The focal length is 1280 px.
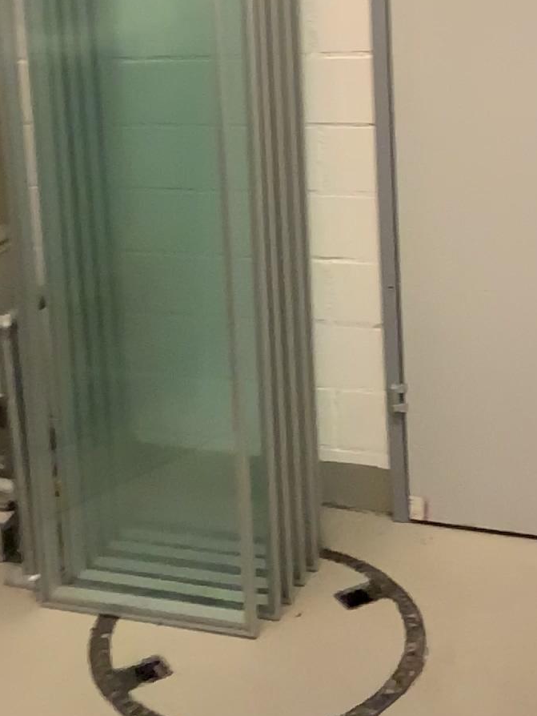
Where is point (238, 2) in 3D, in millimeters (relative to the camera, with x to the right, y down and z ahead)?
(-55, -670, 2362)

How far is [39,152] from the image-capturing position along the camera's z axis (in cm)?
248

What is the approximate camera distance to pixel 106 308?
2.98 m

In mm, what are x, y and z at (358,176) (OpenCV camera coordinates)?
(187, -376, 2651)

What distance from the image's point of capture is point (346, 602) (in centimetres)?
262

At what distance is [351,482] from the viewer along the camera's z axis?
115 inches

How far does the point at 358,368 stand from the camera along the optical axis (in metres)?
2.81

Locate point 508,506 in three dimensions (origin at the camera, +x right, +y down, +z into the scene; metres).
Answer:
(0.51, 0.31, 2.82)

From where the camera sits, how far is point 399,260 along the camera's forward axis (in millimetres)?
2670

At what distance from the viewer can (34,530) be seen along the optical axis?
8.78 feet

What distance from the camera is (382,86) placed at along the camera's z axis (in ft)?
8.33

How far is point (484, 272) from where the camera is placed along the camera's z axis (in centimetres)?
262
